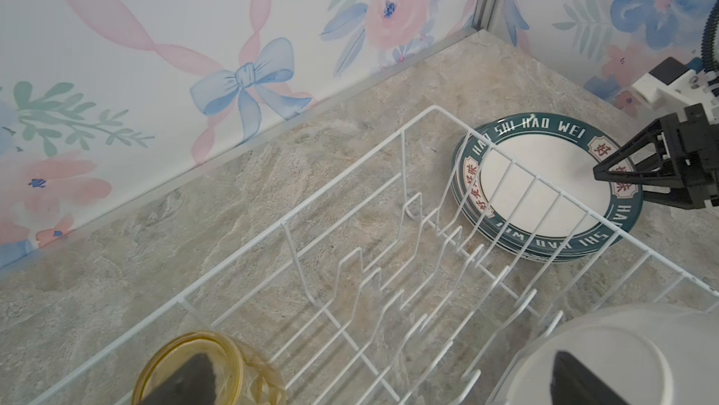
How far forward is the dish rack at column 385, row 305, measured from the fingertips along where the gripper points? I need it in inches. 7.7 inches
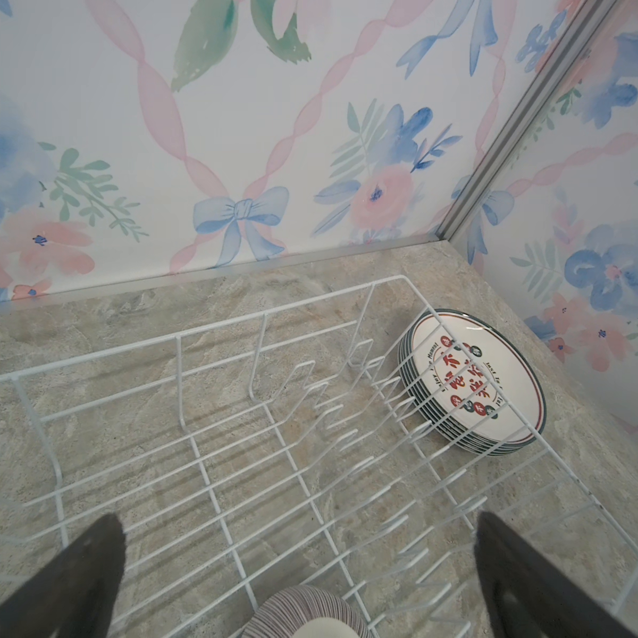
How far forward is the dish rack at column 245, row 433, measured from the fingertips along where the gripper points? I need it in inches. 9.3 inches
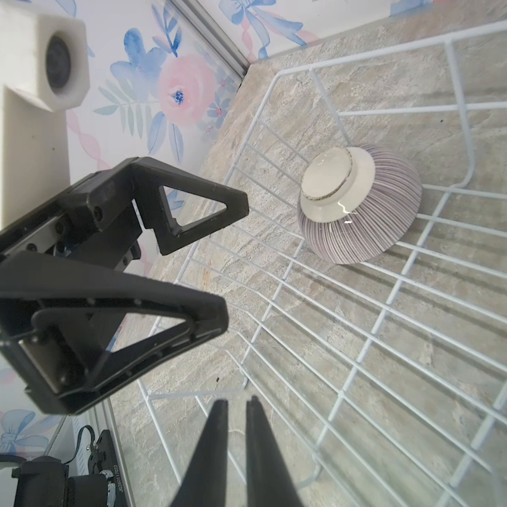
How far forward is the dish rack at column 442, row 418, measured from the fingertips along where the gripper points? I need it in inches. 2.6 inches
